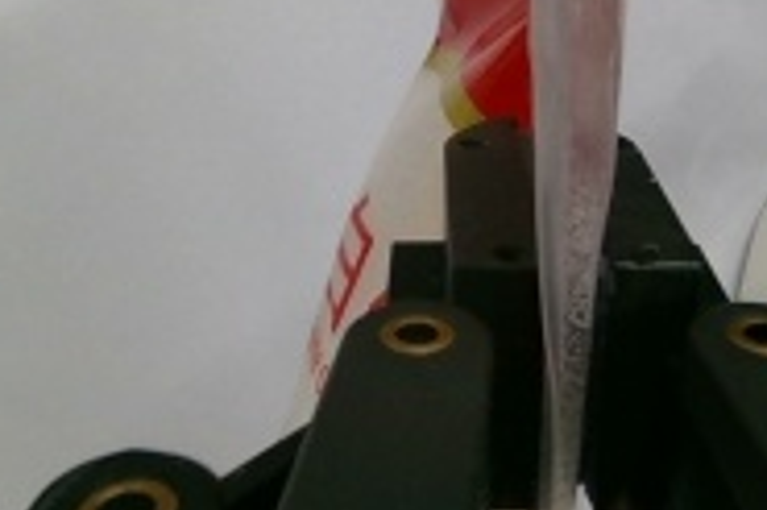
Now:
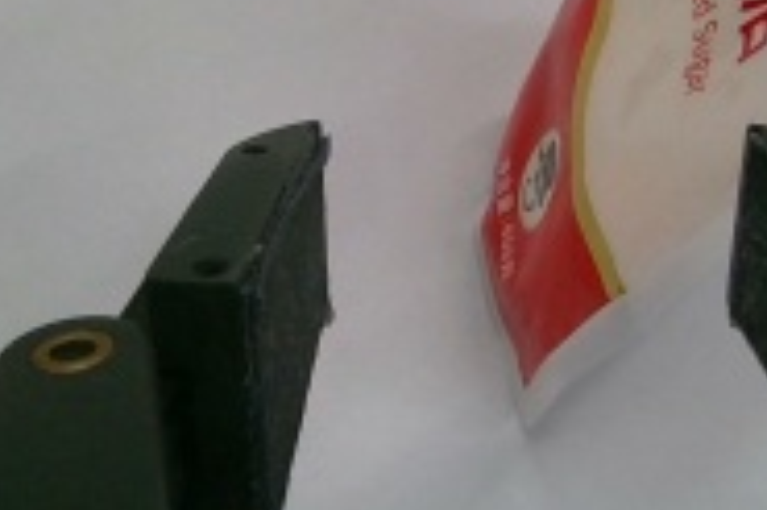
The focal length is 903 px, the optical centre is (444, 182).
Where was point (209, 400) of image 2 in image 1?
on the gripper
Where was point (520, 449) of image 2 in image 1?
out of view
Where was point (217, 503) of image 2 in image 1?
on the gripper
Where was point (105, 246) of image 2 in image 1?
out of view
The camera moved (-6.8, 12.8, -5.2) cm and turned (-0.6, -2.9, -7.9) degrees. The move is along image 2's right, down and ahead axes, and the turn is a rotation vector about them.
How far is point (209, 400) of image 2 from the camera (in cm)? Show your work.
Same point in image 1: it moves with the camera, so can't triangulate
Estimated depth ≈ 7.8 cm
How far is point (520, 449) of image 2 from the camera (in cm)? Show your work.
Same point in image 1: out of view, so can't triangulate
Estimated depth ≈ 20.3 cm
